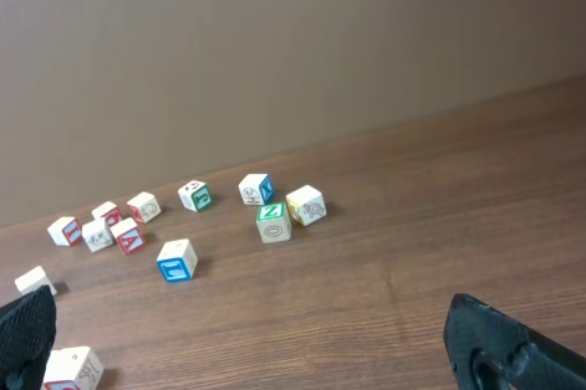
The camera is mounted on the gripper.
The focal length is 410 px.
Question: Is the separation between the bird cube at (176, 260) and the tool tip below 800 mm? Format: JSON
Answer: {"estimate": true}

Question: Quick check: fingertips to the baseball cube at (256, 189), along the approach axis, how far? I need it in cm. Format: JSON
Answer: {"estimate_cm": 37.8}

